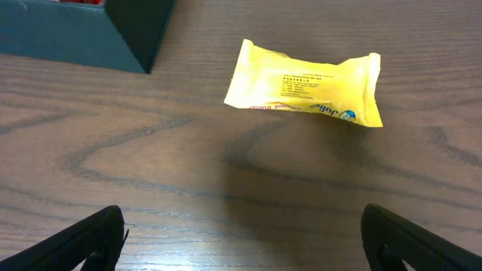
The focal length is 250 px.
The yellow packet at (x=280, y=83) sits 136 millimetres from the gripper's fingertips.
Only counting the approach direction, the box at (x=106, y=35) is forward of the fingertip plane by 126 millimetres.
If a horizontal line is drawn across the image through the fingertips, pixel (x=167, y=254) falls below it.
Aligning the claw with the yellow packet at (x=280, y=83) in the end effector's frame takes 34 millimetres to the right and 26 millimetres up.
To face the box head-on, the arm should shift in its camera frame up.
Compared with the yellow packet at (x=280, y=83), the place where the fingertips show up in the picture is lower.
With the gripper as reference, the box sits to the left.
